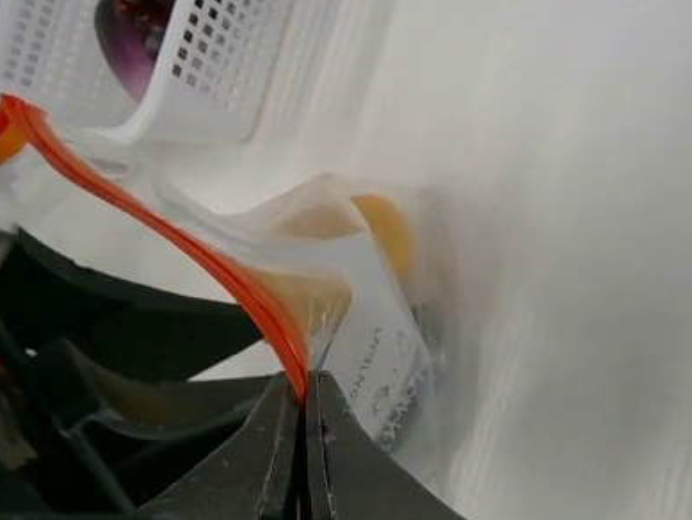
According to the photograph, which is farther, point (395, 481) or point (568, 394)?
point (568, 394)

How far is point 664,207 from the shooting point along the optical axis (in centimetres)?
30.2

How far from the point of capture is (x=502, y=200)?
353mm

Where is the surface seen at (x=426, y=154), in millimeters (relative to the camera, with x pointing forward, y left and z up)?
(389, -44, 58)

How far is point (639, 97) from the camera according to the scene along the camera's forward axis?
32.1 centimetres

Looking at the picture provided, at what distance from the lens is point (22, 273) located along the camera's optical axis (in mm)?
193

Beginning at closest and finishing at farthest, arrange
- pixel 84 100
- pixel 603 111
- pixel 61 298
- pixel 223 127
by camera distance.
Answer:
pixel 61 298 < pixel 603 111 < pixel 223 127 < pixel 84 100

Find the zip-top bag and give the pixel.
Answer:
(367, 325)

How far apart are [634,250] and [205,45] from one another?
0.876ft

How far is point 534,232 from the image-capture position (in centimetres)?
33.7

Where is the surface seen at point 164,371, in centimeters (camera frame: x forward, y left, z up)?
(24.6, 6.5, -4.0)

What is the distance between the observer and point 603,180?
0.322 metres

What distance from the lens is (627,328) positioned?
29.9cm

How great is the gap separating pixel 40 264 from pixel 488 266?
220 mm

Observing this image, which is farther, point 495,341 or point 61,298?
point 495,341

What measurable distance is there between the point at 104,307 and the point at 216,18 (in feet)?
0.855

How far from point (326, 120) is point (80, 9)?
29.1cm

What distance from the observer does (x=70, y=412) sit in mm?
160
